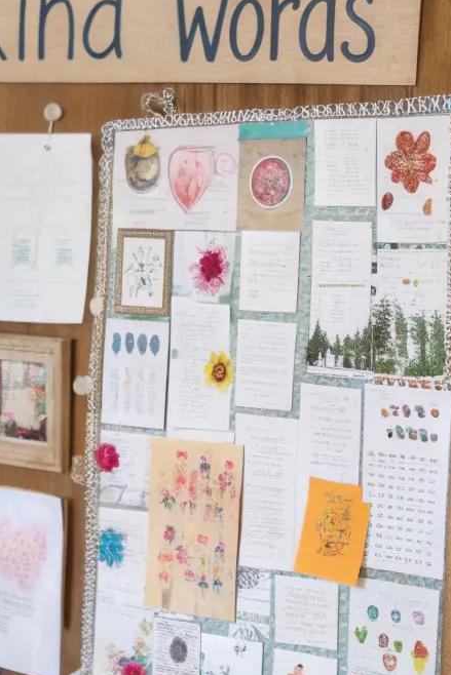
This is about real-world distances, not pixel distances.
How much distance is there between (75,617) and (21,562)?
0.12 m

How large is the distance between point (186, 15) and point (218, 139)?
0.17 metres

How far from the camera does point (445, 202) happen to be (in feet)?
6.08

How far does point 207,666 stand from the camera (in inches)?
79.9

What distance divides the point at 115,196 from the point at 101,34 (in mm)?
215

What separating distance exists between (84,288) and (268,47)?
42 centimetres

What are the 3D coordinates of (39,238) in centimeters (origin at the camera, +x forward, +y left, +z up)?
(219, 26, 14)

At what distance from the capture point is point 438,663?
184 cm

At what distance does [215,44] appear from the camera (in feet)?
6.67

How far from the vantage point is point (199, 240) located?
80.7 inches

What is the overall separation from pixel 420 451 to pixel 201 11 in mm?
636

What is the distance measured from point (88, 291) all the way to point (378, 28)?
537mm

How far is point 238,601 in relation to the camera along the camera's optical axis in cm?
200

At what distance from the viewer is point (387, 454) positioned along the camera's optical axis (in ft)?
6.18

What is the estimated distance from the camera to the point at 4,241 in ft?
7.31

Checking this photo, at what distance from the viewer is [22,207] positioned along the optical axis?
221 cm

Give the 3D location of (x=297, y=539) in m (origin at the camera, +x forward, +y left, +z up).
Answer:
(1.95, -0.09, -0.25)

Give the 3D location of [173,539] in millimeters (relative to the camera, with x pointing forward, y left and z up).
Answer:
(2053, 68, -264)
